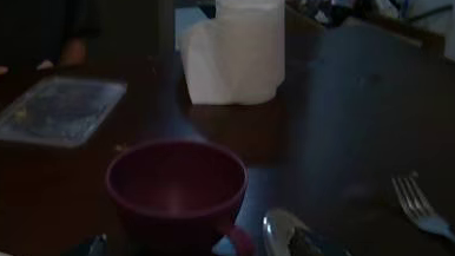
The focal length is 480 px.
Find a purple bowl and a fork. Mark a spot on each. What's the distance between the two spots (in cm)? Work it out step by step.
Purple bowl: pixel (176, 192), depth ≈ 35.8 cm
Fork: pixel (415, 204), depth ≈ 38.7 cm
Offset in the image plane ≈ 19.5 cm
Depth offset = 38.7 - 35.8 = 2.9 cm
Distance = √(offset in the image plane² + depth offset²) = √(19.5² + 2.9²) = 19.7 cm
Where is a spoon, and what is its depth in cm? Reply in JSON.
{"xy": [281, 223], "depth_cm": 33.6}
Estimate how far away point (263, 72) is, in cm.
53.9
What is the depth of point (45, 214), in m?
0.39
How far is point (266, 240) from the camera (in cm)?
33.0
